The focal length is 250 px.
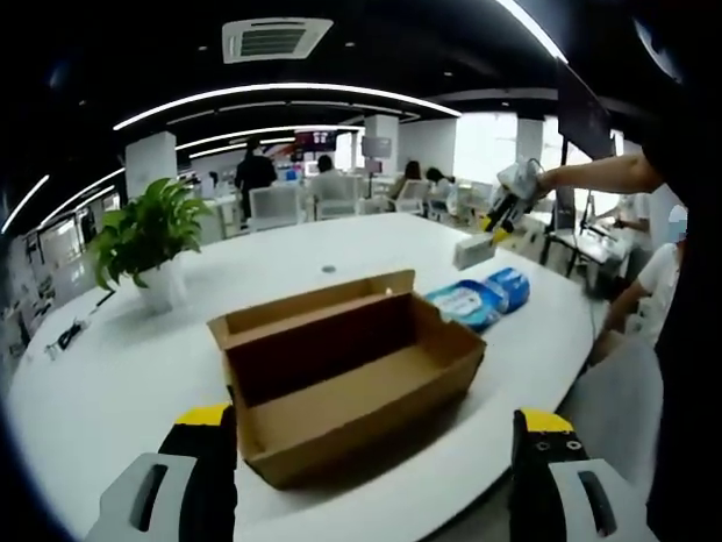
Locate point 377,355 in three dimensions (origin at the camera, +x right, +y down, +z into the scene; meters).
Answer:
(0.025, 0.134, 0.375)

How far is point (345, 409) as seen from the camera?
0.28m

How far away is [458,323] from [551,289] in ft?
1.69

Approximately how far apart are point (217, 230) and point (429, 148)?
480.7 cm

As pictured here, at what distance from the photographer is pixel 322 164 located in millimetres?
2610

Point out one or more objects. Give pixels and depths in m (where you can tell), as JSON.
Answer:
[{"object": "blue pack", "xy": [479, 299], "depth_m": 0.458}, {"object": "brown shoe box", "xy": [340, 375], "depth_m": 0.338}, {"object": "carton", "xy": [473, 251], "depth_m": 0.479}, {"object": "potted plant", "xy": [148, 241]}, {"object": "table", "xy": [95, 375]}]

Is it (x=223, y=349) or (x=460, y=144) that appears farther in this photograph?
(x=460, y=144)

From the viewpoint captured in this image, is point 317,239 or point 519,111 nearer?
point 317,239

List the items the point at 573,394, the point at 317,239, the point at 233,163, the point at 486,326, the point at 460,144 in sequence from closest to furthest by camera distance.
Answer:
the point at 573,394
the point at 486,326
the point at 317,239
the point at 460,144
the point at 233,163

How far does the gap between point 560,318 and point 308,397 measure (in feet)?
1.90

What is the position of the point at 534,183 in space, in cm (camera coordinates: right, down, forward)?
(33.5, -18.5, 37.7)

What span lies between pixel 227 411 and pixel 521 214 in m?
0.56

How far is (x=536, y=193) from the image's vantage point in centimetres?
40.7

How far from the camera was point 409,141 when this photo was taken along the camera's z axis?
5593 mm

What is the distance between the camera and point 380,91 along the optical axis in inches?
139.88

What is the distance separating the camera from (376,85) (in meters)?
3.59

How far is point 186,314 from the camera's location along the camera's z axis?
0.48 meters

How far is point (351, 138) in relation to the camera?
18.813 feet
